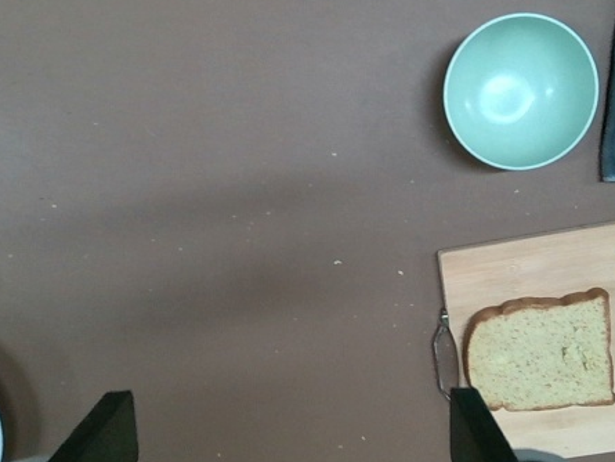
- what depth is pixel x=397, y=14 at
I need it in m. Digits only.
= 0.491
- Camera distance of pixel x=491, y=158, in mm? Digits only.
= 468
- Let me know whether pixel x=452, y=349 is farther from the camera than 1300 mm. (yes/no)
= no
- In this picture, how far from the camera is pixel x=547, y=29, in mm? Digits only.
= 445
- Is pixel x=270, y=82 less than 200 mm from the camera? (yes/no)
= no
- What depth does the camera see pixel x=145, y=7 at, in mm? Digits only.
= 504
